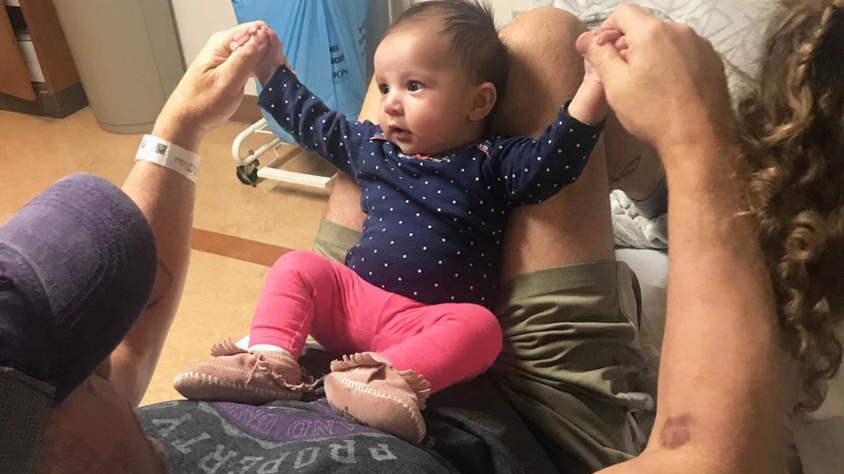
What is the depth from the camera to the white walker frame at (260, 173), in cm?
230.1
